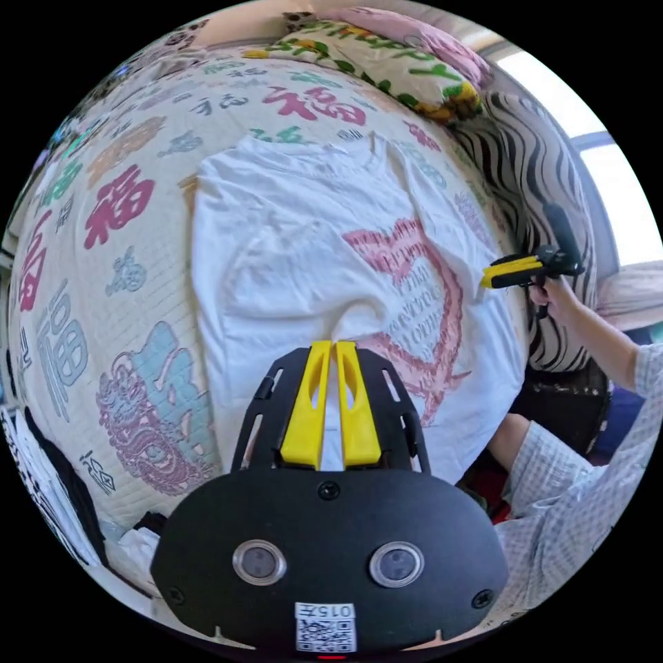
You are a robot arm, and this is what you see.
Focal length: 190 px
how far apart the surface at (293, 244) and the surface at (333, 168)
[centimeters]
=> ~16.5 centimeters
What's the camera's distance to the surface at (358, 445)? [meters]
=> ~0.064 meters
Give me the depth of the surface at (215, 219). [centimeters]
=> ~18.5 centimeters
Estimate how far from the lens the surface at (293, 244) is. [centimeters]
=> ~21.8 centimeters
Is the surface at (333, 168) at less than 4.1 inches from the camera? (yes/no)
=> no
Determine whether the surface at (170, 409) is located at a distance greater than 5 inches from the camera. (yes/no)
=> yes
